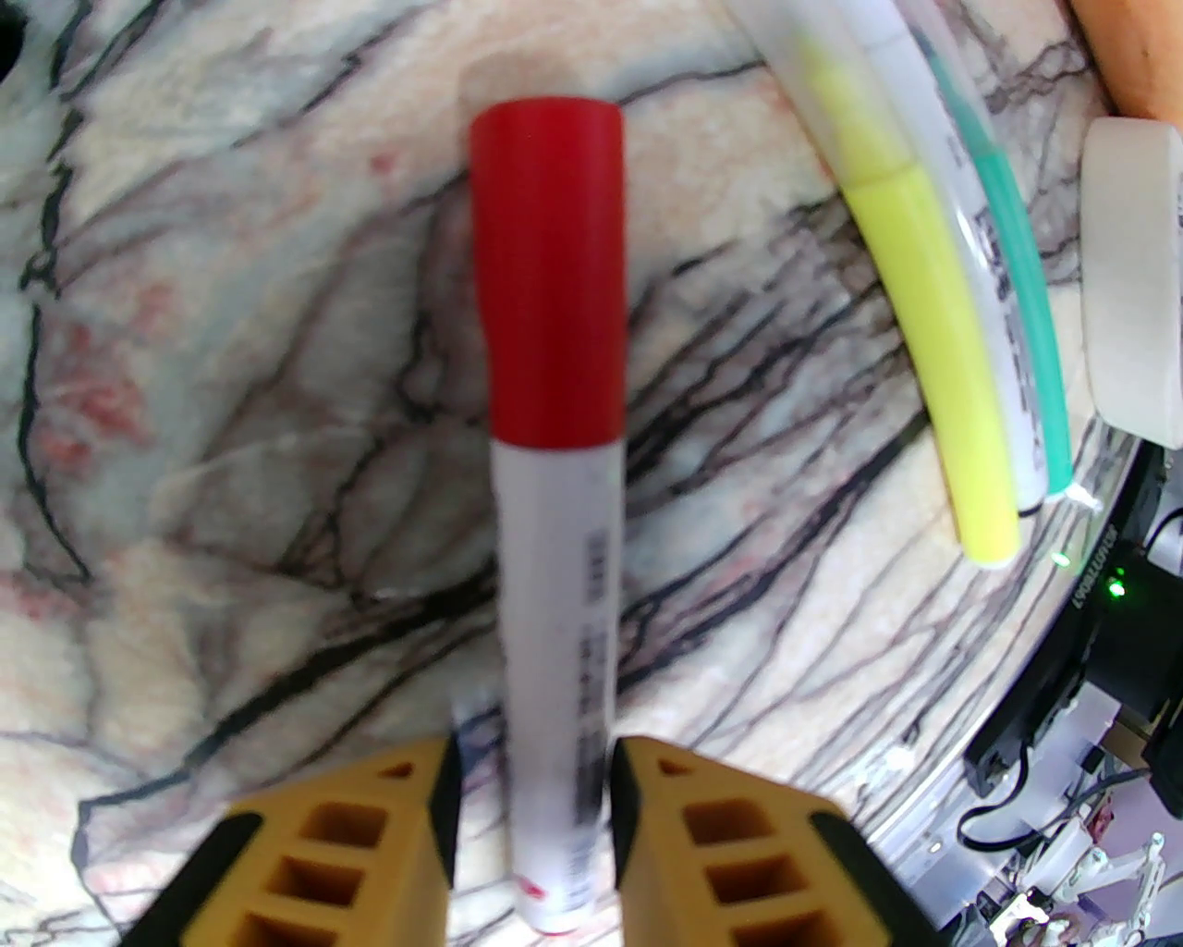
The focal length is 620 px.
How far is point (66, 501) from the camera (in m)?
0.063
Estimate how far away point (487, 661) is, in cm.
8.8
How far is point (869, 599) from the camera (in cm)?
11.3
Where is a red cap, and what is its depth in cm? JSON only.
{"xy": [548, 159], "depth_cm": 5.7}
